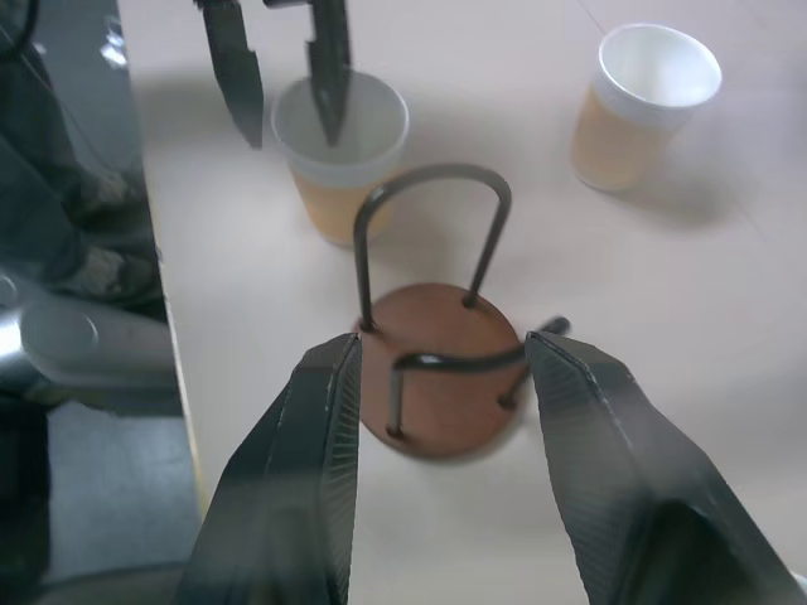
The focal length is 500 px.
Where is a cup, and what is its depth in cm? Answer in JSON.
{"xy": [657, 74], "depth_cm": 31.6}
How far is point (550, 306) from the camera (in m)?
0.312
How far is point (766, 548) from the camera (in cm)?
5.5
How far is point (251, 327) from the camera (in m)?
0.302
